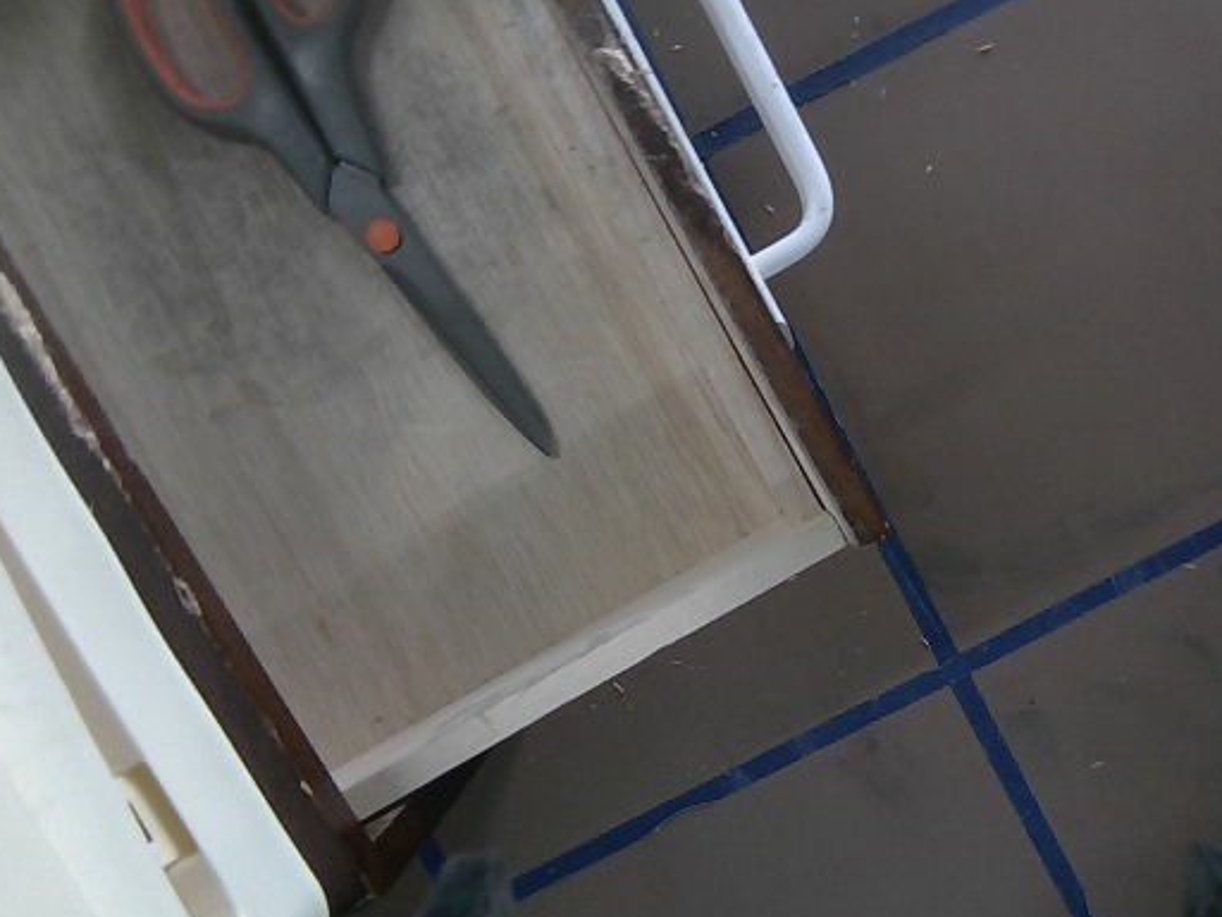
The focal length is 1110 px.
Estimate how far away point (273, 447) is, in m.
0.336
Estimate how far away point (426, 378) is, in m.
0.337
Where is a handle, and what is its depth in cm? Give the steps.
Position in the image: (204, 58)
Opposite edges: (157, 85), (249, 35)
Apparent span = √((249 − 157)² + (85 − 35)²) = 105 px
Real span ≈ 3.1 cm
Depth = focal length × real span ÷ apparent span = 1110 × 3.1 ÷ 105 = 32.8 cm
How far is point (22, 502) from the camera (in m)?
0.232
